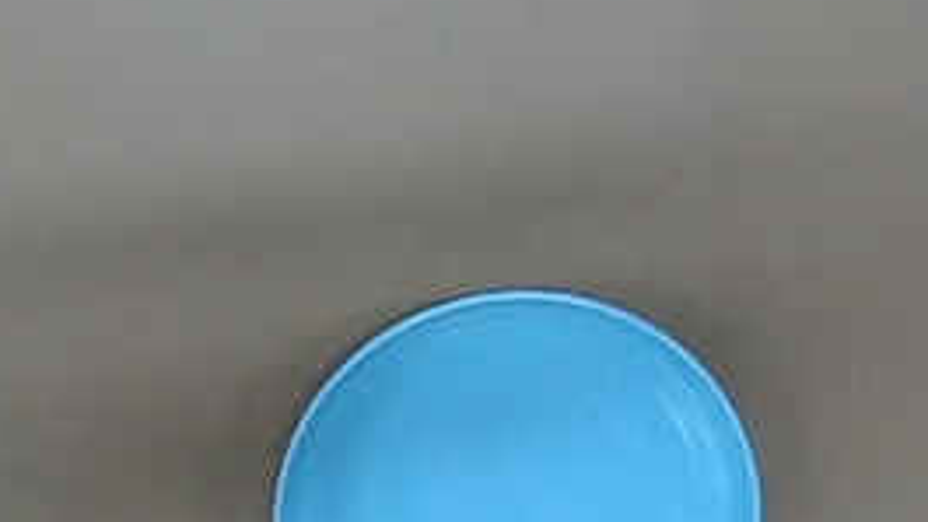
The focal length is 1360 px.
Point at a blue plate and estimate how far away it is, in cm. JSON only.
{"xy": [520, 478], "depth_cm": 56.5}
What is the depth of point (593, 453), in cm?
56.4
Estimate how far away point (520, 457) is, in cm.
56.4
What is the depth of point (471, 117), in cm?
54.5
